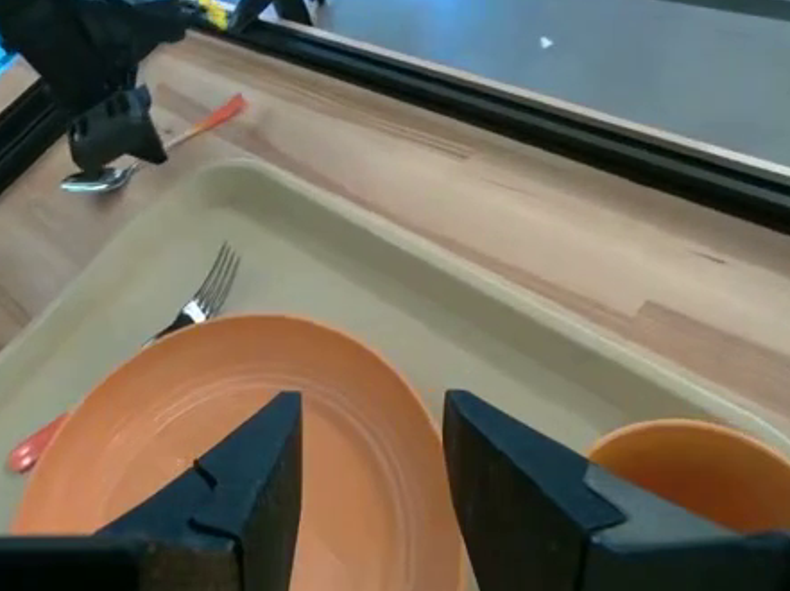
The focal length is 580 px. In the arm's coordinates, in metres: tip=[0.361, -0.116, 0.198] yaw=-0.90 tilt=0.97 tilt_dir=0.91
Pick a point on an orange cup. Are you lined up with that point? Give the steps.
Orange cup: at (697, 462)
Going straight down, the gripper lands at: (489, 578)
Error right in the image ≈ 0.079 m
Error up in the image ≈ 0.020 m
Image right, in the arm's axes = (cos(yaw), sin(yaw)) = (cos(-0.90), sin(-0.90)) = (0.622, -0.783)
Image up, in the arm's axes = (-sin(yaw), cos(yaw)) = (0.783, 0.622)
Move = error right · image right + error up · image up = 0.079 · (0.622, -0.783) + 0.020 · (0.783, 0.622) = (0.065, -0.049) m
New position = tip + move = (0.361, -0.116) + (0.065, -0.049) = (0.426, -0.165) m
Distance to move = √(0.065² + (-0.049)²) = 0.081 m
Lined up (within 0.02 m)? 0.081 ≥ 0.02, so no
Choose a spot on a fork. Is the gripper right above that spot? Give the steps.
Fork: at (199, 310)
Going straight down, the gripper lands at: (489, 578)
Error right in the image ≈ -0.162 m
Error up in the image ≈ 0.167 m
Image right, in the arm's axes = (cos(yaw), sin(yaw)) = (cos(-0.90), sin(-0.90)) = (0.622, -0.783)
Image up, in the arm's axes = (-sin(yaw), cos(yaw)) = (0.783, 0.622)
Move = error right · image right + error up · image up = -0.162 · (0.622, -0.783) + 0.167 · (0.783, 0.622) = (0.030, 0.231) m
New position = tip + move = (0.361, -0.116) + (0.030, 0.231) = (0.391, 0.115) m
Distance to move = √(0.030² + 0.231²) = 0.233 m
Lined up (within 0.02 m)? 0.233 ≥ 0.02, so no
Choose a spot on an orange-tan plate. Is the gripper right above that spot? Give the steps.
Orange-tan plate: at (378, 563)
Going straight down, the gripper lands at: (489, 578)
Error right in the image ≈ -0.052 m
Error up in the image ≈ 0.008 m
Image right, in the arm's axes = (cos(yaw), sin(yaw)) = (cos(-0.90), sin(-0.90)) = (0.622, -0.783)
Image up, in the arm's axes = (-sin(yaw), cos(yaw)) = (0.783, 0.622)
Move = error right · image right + error up · image up = -0.052 · (0.622, -0.783) + 0.008 · (0.783, 0.622) = (-0.026, 0.046) m
New position = tip + move = (0.361, -0.116) + (-0.026, 0.046) = (0.335, -0.070) m
Distance to move = √((-0.026)² + 0.046²) = 0.053 m
Lined up (within 0.02 m)? 0.053 ≥ 0.02, so no
